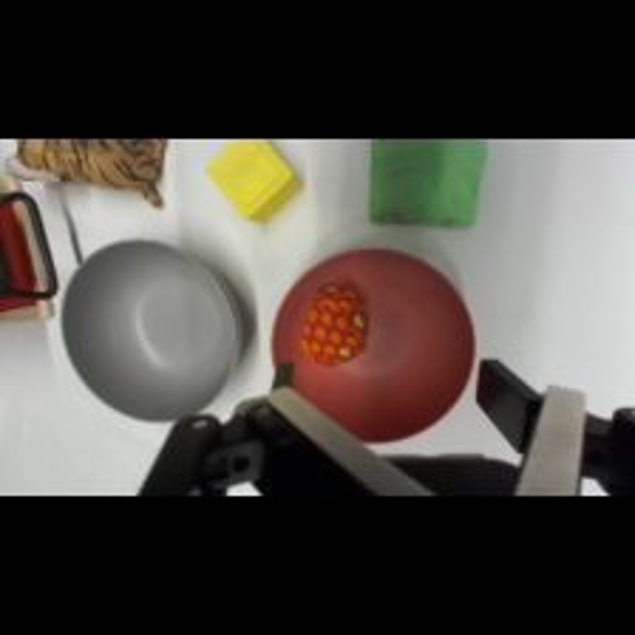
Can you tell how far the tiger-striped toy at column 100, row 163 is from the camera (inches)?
11.5 in
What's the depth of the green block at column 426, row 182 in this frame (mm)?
271 mm
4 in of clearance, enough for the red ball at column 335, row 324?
yep
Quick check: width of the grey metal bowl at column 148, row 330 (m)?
0.169 m
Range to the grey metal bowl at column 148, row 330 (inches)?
14.8 in
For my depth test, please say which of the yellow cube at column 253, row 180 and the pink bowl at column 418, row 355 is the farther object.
the pink bowl
